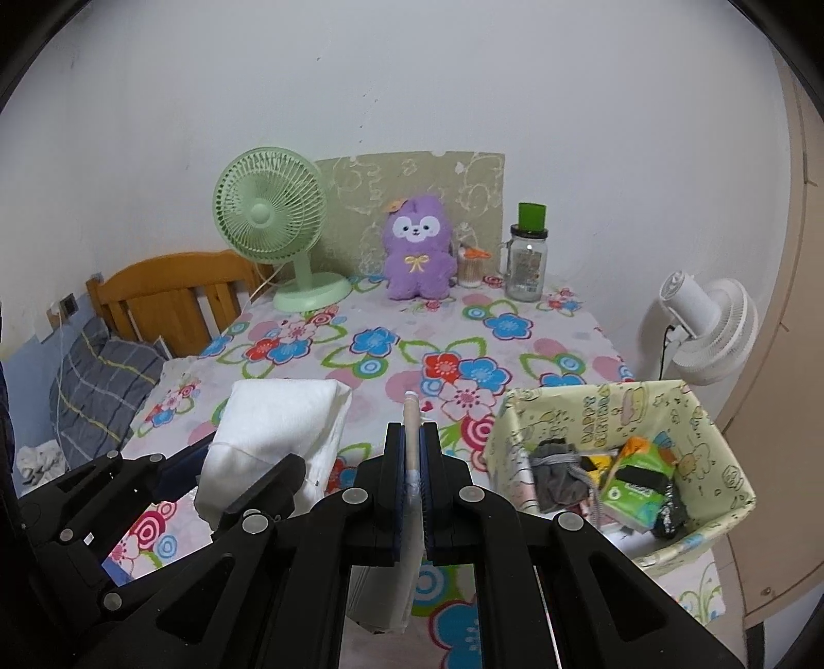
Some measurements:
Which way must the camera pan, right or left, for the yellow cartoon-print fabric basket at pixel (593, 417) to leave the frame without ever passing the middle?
Left
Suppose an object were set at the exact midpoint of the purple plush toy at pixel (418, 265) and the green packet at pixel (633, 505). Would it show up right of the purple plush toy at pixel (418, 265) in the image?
Yes
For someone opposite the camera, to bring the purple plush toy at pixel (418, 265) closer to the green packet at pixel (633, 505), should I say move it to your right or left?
Left
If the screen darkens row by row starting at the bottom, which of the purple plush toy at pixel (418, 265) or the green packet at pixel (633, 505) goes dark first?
The green packet
